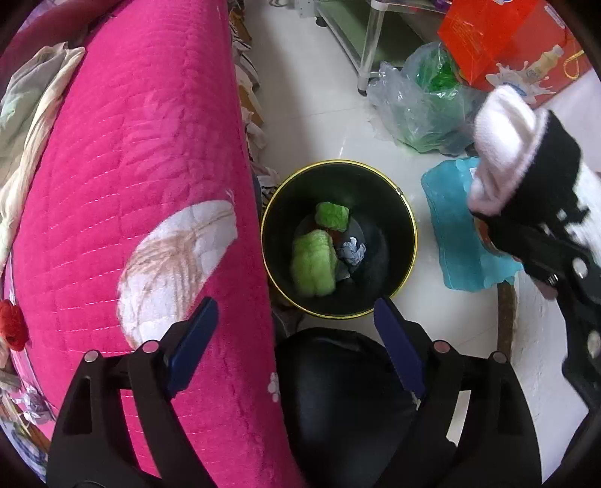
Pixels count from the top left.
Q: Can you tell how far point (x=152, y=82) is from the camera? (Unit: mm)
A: Approximately 130 millimeters.
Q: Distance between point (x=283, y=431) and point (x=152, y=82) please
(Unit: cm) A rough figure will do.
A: Roughly 33 centimeters.
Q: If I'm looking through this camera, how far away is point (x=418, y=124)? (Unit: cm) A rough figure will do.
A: Approximately 43 centimeters.
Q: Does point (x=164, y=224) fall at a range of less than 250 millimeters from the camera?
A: Yes.
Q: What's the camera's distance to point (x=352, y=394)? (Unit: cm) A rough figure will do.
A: Roughly 20 centimeters from the viewpoint.
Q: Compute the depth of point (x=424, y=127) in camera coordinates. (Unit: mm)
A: 421 millimeters, roughly.
